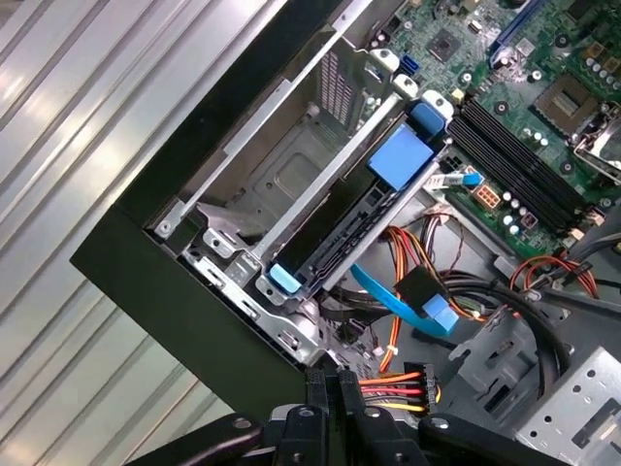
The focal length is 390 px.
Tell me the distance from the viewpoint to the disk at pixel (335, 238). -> 195 mm
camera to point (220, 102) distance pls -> 174 mm
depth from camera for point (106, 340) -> 360 mm
